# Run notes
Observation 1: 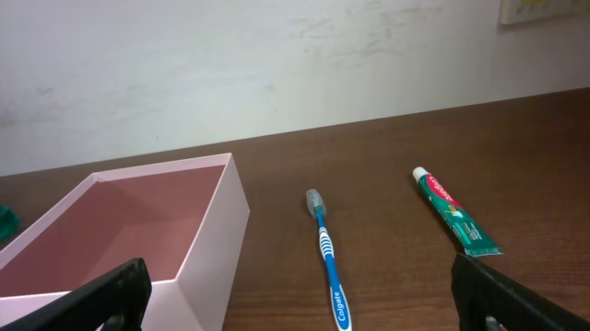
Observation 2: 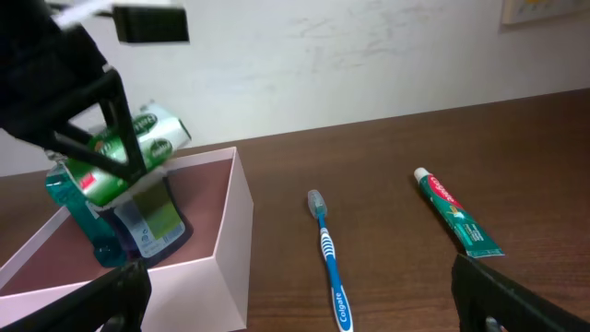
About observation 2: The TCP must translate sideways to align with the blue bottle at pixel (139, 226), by 17 cm to the left.
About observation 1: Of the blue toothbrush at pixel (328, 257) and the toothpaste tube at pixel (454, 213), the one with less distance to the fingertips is the blue toothbrush.
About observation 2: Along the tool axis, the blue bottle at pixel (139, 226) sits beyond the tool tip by 20 cm.
